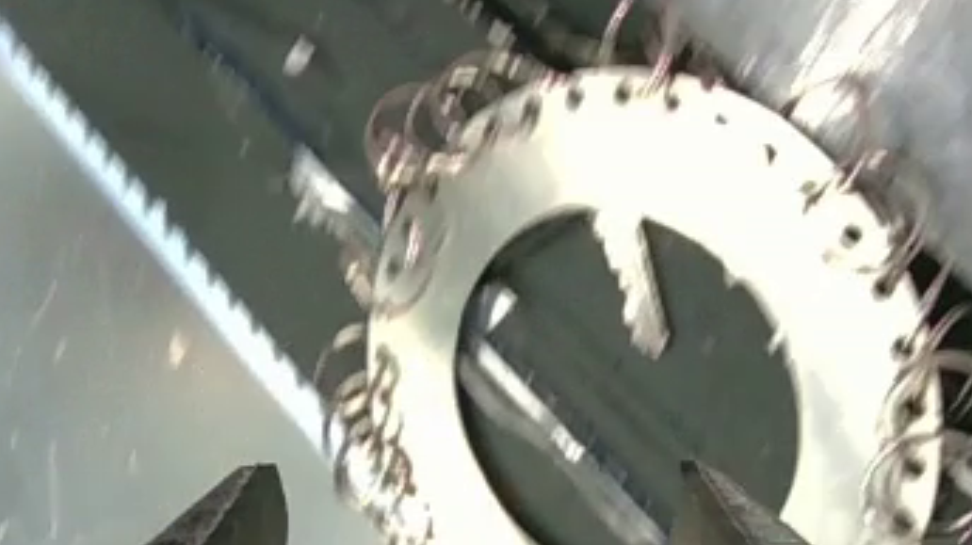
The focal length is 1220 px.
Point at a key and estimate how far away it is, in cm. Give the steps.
Location: (617, 232)
Opposite edges: (615, 217), (659, 354)
Size in pixels = √((659 − 615)² + (354 − 217)²) = 144 px
Actual size ≈ 3.1 cm
Depth = focal length × actual size ÷ size in pixels = 1220 × 3.1 ÷ 144 = 26.3 cm
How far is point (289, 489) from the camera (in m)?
0.35
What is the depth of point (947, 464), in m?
0.23
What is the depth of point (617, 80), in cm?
24.8
